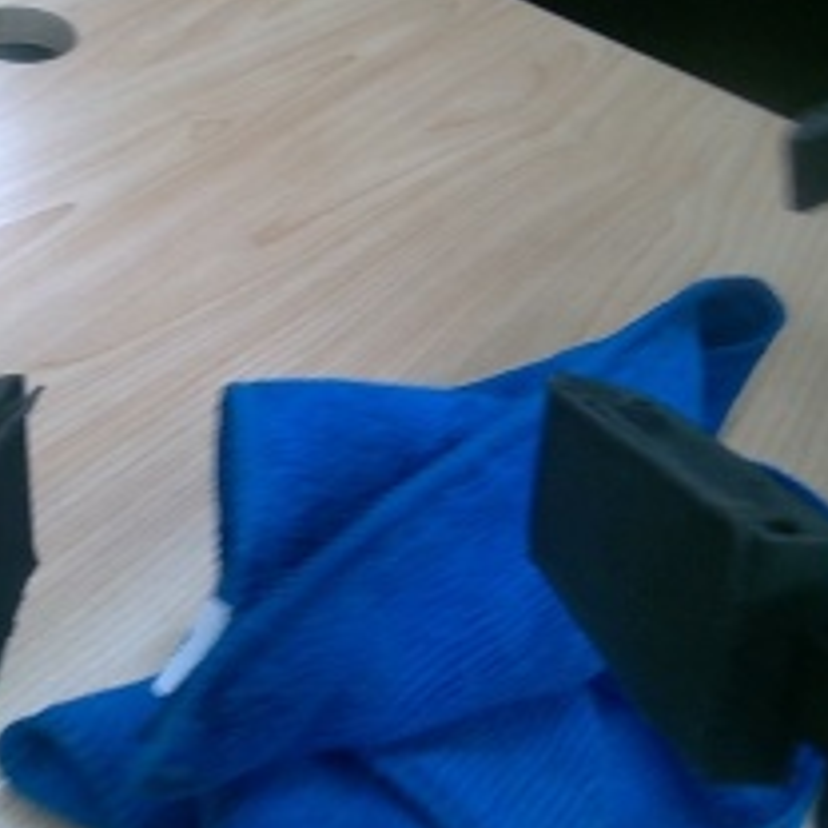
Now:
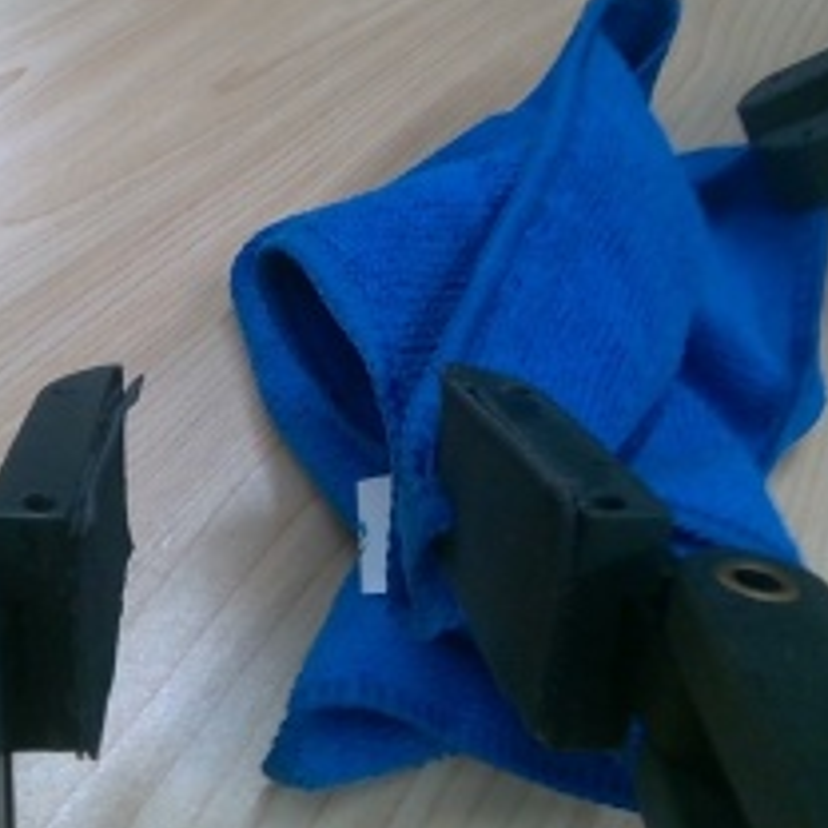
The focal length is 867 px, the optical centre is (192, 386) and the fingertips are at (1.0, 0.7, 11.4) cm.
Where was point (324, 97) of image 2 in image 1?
[357, 257]
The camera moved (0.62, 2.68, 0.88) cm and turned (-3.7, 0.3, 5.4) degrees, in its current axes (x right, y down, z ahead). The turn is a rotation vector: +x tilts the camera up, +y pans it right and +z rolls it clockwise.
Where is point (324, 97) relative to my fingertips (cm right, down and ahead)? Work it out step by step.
Same point in image 1: (357, 257)
Lens distortion: small
Without the rotation = (357, 257) rotated by (3.7, -0.3, -5.4) degrees = (339, 184)
Shift in y = 184 − 97 = 87 px
Pixels from centre = 184 − 386 = -202 px
Depth = (focal length × move down − pixels from centre × move ahead) / shift = (867 × 2.68 − (-202) × 0.88) / 87 = (2323.56 − (-177.76)) / 87 = 2501.32 / 87 = 28.8 cm
Right of the camera = (x − centre x) × depth / focal length = (324 − 192) × 28.8 / 867 = 4.4 cm
Down from the camera = (y − centre y) × depth / focal length = (97 − 386) × 28.8 / 867 = -9.6 cm
From the fingertips = (right, down, depth) − fingertips = (4.4, -9.6, 28.8) − (1.0, 0.7, 11.4) = (3.4, -10.3, 17.4) cm
Is that point where the fingertips would close? no
